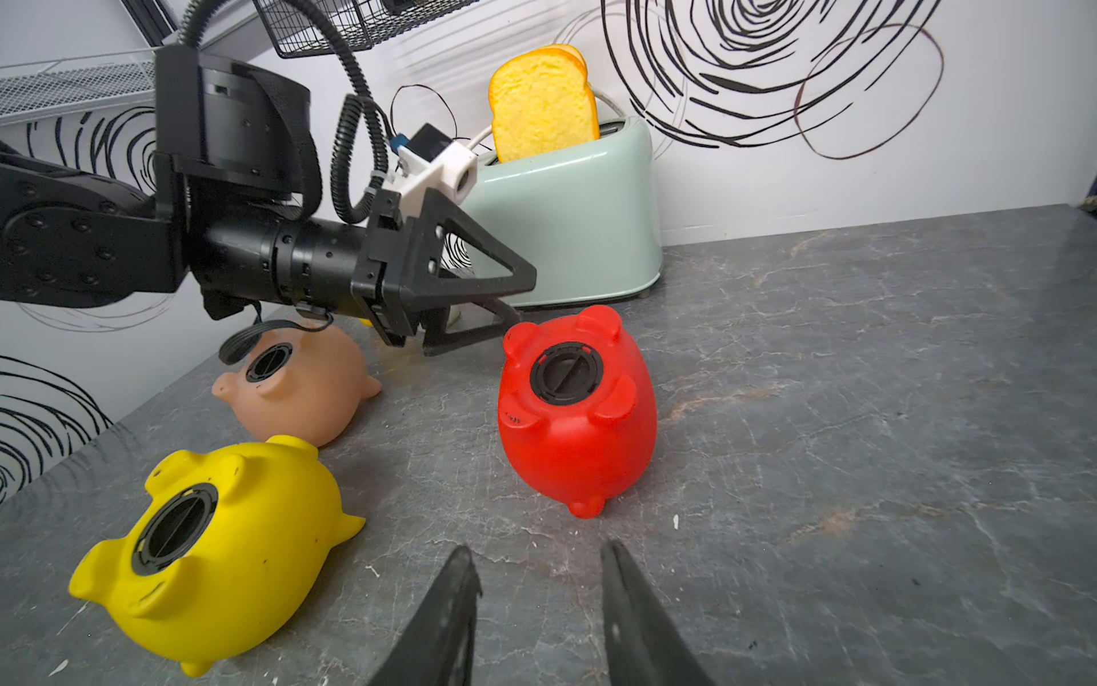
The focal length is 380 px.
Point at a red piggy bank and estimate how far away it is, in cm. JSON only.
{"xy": [576, 396], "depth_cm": 21.2}
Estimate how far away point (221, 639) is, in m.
0.20
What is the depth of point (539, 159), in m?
0.37
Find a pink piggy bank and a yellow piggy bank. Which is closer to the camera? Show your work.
Pink piggy bank: pixel (303, 382), depth ~ 33.2 cm
Yellow piggy bank: pixel (207, 577), depth ~ 19.4 cm
Comparison: 19.4 < 33.2
Closer to the camera: yellow piggy bank
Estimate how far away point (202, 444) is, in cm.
45.2
